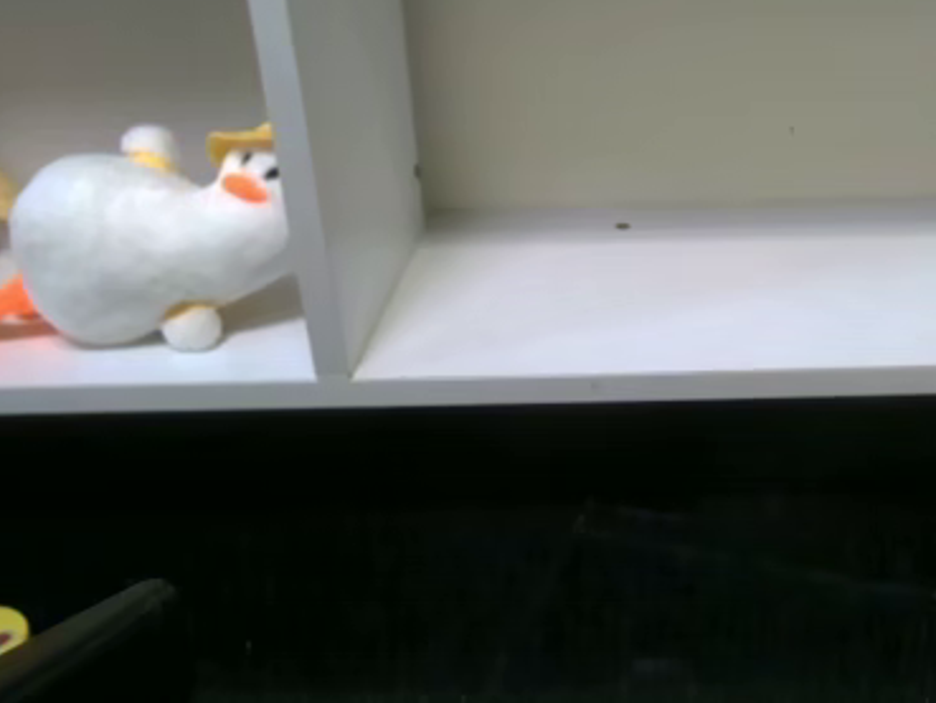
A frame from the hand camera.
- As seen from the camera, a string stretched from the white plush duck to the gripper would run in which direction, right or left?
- Right.
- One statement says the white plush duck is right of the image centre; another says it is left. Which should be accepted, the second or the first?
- The second.
